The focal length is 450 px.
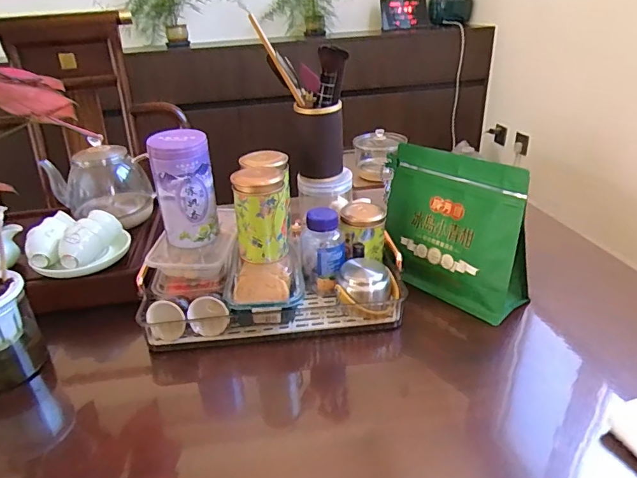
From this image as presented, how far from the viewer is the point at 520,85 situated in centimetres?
202.1

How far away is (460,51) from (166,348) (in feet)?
6.408

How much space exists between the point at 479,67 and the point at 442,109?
24.3 centimetres

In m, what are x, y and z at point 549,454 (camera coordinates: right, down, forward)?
(1.111, 1.037, 2.235)

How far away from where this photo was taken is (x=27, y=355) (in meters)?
0.572

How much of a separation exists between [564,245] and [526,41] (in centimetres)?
134.4

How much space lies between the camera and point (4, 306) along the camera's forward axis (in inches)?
20.90

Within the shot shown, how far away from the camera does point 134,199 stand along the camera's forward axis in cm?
86.0

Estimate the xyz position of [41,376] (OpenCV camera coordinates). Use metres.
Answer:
(-0.363, 0.181, 0.582)

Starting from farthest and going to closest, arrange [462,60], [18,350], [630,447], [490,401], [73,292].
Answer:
[490,401], [462,60], [73,292], [18,350], [630,447]

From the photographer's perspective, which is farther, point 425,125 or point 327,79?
point 425,125

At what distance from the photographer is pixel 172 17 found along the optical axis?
79.64 inches

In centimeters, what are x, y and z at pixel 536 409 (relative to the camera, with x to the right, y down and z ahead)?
(105.0, 82.5, 224.1)

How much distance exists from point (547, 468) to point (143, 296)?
8.111ft

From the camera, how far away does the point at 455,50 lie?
80.81 inches

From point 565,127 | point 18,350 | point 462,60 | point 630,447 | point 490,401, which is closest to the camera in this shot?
point 630,447

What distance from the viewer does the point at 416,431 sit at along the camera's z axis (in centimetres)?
251.5

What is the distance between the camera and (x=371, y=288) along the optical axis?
0.626 m

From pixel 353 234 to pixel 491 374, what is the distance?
76.52 inches

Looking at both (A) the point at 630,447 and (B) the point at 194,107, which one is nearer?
(A) the point at 630,447

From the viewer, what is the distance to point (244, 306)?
1.961 feet

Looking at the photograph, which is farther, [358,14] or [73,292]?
[358,14]

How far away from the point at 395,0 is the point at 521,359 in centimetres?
185.8
